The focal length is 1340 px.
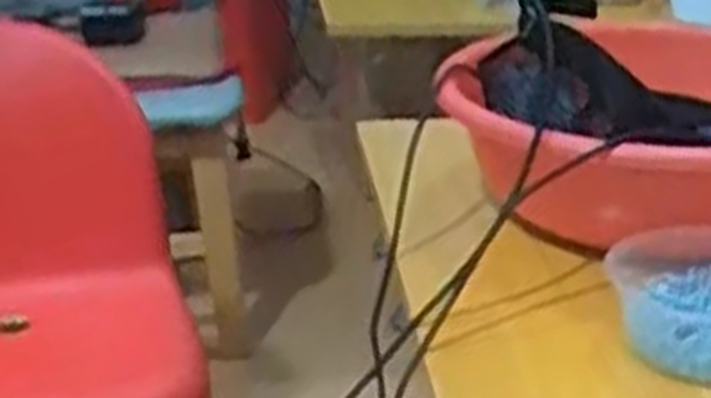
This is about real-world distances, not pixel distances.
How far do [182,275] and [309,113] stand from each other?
87.9 cm

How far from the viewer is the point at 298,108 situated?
2.759m

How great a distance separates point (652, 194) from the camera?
94.9cm

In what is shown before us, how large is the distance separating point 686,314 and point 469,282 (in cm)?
14.8

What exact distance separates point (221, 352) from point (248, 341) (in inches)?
1.68

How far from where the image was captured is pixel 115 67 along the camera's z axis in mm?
1705

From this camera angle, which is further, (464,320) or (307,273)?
(307,273)

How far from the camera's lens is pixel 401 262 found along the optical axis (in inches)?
38.31

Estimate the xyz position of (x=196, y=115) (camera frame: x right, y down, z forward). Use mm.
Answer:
(-207, -109, 1769)

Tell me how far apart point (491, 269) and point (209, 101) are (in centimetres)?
93.3

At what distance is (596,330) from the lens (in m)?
0.896

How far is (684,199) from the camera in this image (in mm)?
956

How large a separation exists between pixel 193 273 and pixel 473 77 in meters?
0.941

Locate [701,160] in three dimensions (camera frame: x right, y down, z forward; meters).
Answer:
(0.244, -0.027, 0.936)

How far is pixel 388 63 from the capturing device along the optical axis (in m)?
2.280

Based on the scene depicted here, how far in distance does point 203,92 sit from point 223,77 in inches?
1.31

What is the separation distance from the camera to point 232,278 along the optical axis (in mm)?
1911

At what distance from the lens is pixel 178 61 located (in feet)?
5.760

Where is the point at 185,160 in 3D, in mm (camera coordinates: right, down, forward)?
(-212, -48, 1693)
